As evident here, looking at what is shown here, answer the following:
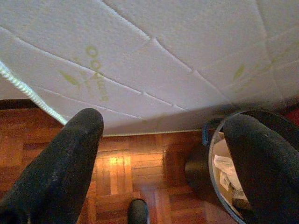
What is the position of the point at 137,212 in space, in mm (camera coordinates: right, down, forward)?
(-40, 310, 584)

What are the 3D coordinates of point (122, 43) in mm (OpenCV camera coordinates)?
(-30, -74, 199)

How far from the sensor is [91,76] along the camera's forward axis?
0.255 meters

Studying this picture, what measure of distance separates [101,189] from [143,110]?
36.1cm

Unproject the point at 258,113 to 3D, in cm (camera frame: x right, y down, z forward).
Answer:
(24.3, 0.2, 42.2)

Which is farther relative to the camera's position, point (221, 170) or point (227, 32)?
point (221, 170)

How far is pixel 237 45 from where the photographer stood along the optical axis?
21.5 cm

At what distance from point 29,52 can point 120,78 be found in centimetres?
11.0

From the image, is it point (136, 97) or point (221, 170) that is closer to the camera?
point (136, 97)

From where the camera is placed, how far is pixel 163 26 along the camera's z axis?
181 mm

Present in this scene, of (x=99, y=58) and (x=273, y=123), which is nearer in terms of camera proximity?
(x=99, y=58)

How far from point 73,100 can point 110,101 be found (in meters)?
0.062

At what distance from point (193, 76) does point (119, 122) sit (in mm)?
261

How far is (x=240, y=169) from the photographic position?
0.087m

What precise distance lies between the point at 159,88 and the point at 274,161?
0.813 ft

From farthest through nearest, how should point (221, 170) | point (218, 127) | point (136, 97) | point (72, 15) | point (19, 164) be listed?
point (19, 164), point (221, 170), point (218, 127), point (136, 97), point (72, 15)

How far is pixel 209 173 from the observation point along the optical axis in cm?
37.1

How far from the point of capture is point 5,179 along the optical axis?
0.580 m

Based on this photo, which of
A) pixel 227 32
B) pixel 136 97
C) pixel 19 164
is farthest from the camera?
pixel 19 164

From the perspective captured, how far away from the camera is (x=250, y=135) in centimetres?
8.1

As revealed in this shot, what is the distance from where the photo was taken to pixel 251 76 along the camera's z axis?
295 mm

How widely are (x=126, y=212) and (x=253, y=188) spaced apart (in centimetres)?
60.8

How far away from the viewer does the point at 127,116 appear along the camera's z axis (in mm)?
431
